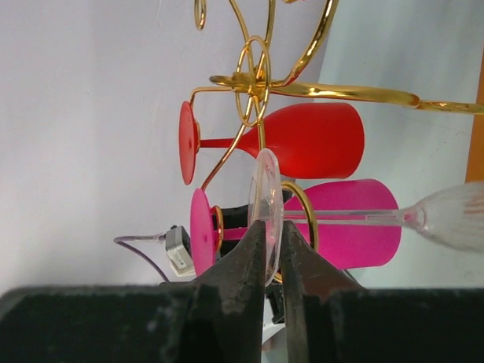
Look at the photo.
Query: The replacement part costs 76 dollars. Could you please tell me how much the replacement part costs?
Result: The replacement part costs 76 dollars.
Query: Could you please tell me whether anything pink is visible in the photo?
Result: Yes, there is
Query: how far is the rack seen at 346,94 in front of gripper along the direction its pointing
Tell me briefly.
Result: Around 4 inches to go.
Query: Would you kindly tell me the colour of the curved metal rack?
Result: The curved metal rack is gold.
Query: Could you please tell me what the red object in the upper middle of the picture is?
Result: A wine glass
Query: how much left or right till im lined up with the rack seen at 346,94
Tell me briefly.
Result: Roughly 2 inches right for the rack seen at 346,94.
